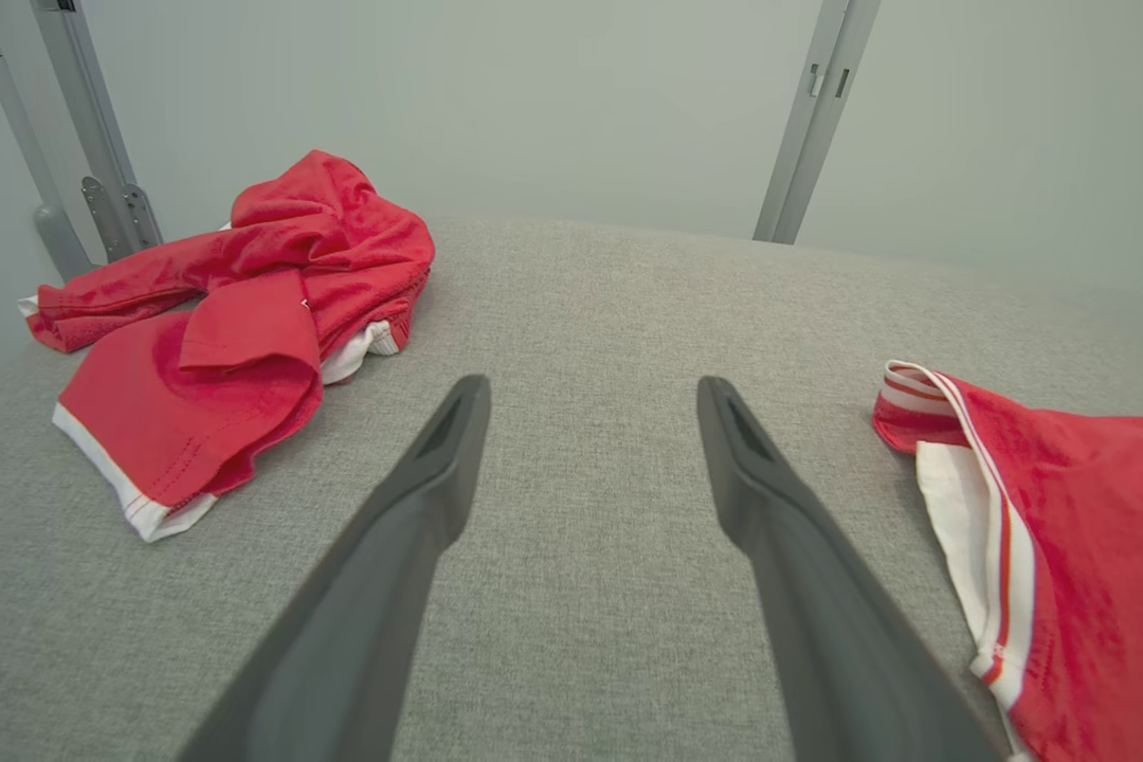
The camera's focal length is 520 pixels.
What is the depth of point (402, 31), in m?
0.61
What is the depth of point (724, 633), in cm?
17.6
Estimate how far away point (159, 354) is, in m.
0.22
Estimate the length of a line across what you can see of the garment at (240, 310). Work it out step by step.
True span ≈ 18.7 cm
Edges: (73, 439), (385, 201)
Apparent span = √((385 - 73)² + (439 - 201)²) = 392 px
